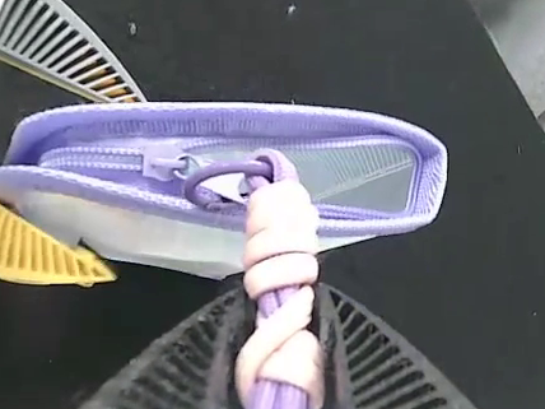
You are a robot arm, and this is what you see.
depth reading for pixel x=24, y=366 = 12.2 in
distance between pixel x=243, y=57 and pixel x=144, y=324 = 8.0 in
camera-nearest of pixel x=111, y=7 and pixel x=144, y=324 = pixel x=144, y=324
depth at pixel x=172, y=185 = 7.7 in
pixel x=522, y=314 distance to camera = 17.0 in
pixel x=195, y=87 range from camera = 15.8 in
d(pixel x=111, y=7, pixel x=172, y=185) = 9.9 in
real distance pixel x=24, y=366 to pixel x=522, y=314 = 13.5 in
